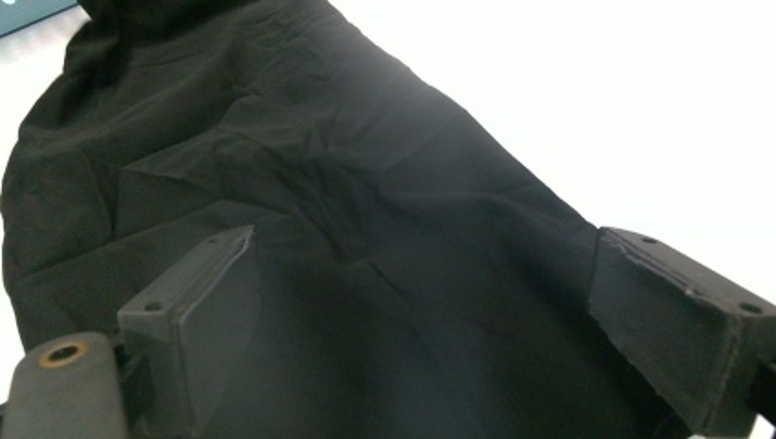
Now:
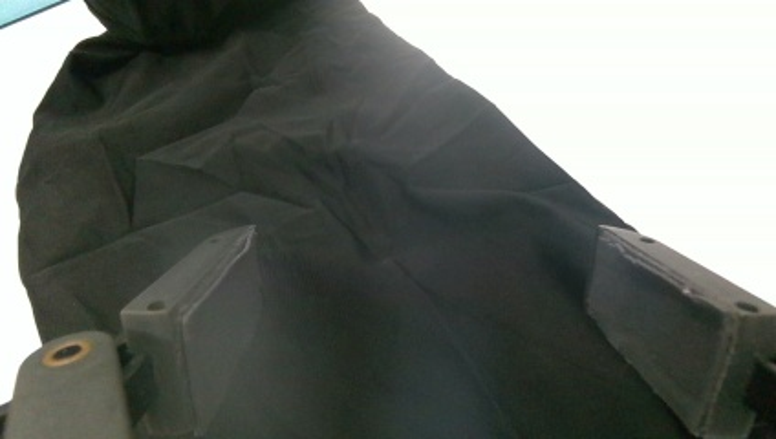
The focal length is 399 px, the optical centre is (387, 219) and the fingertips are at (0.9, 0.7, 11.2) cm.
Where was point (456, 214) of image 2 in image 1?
[428, 216]
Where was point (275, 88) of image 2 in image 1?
[256, 98]
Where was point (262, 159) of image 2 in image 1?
[242, 167]
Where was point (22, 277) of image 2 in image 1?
[6, 284]
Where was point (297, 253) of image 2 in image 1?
[275, 257]
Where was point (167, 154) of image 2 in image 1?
[150, 164]
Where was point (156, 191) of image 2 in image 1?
[139, 200]
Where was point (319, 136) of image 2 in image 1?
[297, 144]
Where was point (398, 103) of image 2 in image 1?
[373, 110]
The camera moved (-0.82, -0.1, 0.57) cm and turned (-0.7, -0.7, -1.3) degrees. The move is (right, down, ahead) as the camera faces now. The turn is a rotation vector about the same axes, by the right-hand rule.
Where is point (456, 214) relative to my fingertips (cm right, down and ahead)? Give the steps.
Same point in image 1: (428, 216)
Lens distortion: small
With the camera's turn undone = (428, 216) rotated by (0.7, 0.7, 1.3) degrees = (433, 212)
Shift in x = 433 − 456 = -23 px
Pixels from centre = 433 − 387 = 46 px
Depth = (focal length × move right − pixels from centre × move ahead) / shift = (399 × (-0.82) − 46 × 0.57) / (-23) = (-327.18 − 26.22) / (-23) = -353.4 / (-23) = 15.4 cm
Right of the camera = (x − centre x) × depth / focal length = (456 − 387) × 15.4 / 399 = 2.7 cm
Down from the camera = (y − centre y) × depth / focal length = (214 − 219) × 15.4 / 399 = -0.2 cm
Offset = (right, down, depth) − fingertips = (2.7, -0.2, 15.4) − (0.9, 0.7, 11.2) = (1.8, -0.9, 4.2) cm
Between the fingers? no
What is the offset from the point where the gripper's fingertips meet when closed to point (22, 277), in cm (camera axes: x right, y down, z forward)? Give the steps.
Same point in image 1: (6, 284)
Lens distortion: small
With the camera's turn undone = (6, 284) rotated by (0.7, 0.7, 1.3) degrees = (15, 270)
Shift in x = 15 − 22 = -7 px, too small to triangulate
Estimated depth ≈ 16.6 cm
Right of the camera = (x − centre x) × depth / focal length = (22 − 387) × 16.6 / 399 = -15.2 cm
Down from the camera = (y − centre y) × depth / focal length = (277 − 219) × 16.6 / 399 = 2.4 cm
Offset = (right, down, depth) − fingertips = (-15.2, 2.4, 16.6) − (0.9, 0.7, 11.2) = (-16.1, 1.7, 5.4) cm
Between the fingers? no
